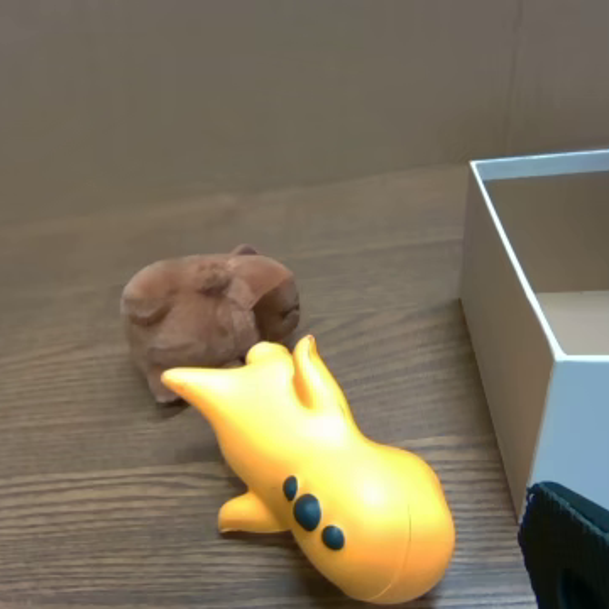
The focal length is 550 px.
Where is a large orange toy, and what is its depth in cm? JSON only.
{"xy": [347, 491], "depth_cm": 20.4}
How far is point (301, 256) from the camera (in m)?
0.47
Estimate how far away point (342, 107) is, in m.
0.56
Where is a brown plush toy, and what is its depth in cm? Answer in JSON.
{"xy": [212, 303], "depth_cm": 32.7}
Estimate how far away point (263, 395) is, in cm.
25.8
